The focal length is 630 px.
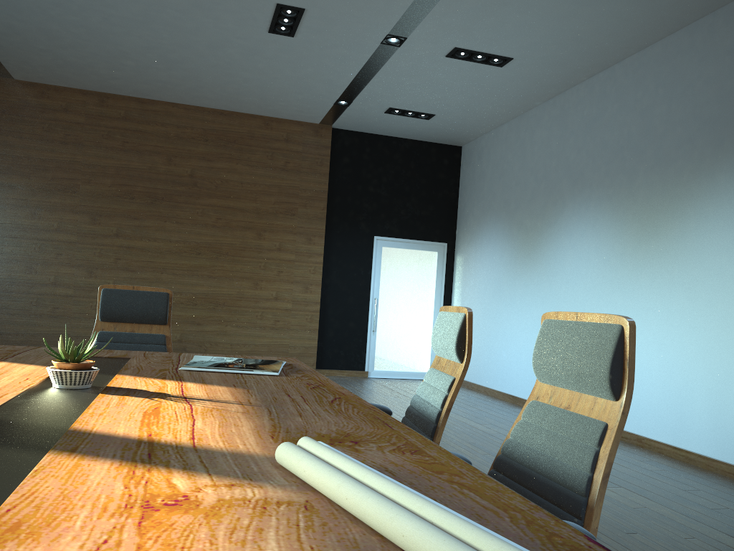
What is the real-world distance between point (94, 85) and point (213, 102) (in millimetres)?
1516

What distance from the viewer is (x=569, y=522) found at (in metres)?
1.34

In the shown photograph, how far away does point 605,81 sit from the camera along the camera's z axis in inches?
260

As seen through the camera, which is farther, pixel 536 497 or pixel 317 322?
pixel 317 322

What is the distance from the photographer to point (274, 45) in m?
6.56

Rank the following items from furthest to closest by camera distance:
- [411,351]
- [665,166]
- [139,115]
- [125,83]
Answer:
[411,351] > [139,115] > [125,83] > [665,166]

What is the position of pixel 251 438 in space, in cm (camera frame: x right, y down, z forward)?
(-25, 29, 138)

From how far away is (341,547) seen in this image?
0.80m

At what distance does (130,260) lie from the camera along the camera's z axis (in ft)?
28.4

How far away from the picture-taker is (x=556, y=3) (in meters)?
5.28

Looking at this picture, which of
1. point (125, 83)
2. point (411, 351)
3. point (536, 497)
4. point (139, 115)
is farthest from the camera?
point (411, 351)

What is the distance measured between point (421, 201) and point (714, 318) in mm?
5489

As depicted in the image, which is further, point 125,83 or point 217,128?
point 217,128

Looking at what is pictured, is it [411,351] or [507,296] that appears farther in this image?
[411,351]

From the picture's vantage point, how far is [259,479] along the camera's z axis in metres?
1.07

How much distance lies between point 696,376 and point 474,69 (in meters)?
3.84

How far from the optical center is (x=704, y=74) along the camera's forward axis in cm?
529

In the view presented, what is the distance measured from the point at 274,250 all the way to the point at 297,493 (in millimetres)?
8335

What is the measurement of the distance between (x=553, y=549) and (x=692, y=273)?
511cm

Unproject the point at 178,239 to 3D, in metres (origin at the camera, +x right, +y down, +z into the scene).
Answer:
(-2.62, -0.91, 8.83)

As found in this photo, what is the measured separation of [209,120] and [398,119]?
8.70 ft

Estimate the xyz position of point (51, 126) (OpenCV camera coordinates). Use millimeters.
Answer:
(-4160, -2346, 8366)

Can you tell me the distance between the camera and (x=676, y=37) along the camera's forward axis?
222 inches
